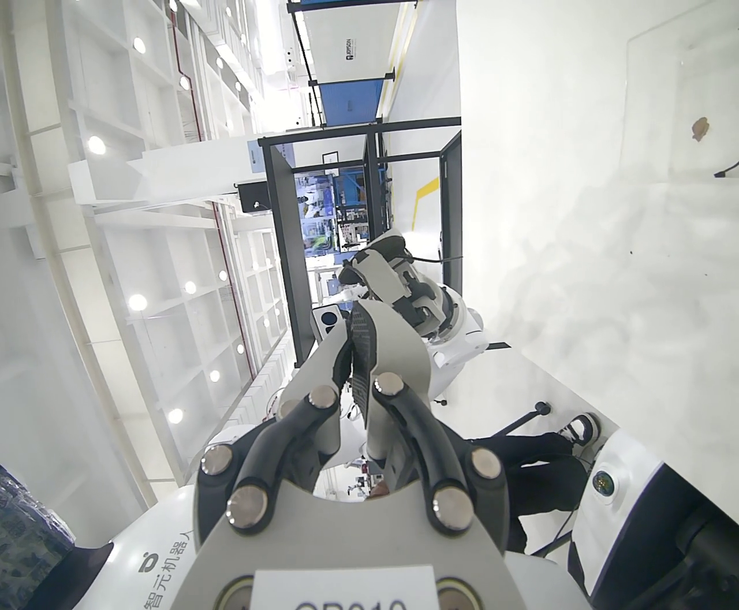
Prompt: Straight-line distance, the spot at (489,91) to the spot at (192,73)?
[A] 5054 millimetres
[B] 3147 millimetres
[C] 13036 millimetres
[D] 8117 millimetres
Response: [A]

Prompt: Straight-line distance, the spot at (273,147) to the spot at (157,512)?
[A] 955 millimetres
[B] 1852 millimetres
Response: [A]

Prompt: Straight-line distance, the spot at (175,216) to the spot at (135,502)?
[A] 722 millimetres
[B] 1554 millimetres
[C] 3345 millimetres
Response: [C]

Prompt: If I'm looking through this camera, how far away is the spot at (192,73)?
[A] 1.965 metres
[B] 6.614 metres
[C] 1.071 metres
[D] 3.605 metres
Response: [D]

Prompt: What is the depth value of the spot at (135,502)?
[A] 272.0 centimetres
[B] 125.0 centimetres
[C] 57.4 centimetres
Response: [A]

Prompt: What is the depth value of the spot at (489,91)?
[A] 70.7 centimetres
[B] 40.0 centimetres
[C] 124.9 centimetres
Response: [B]

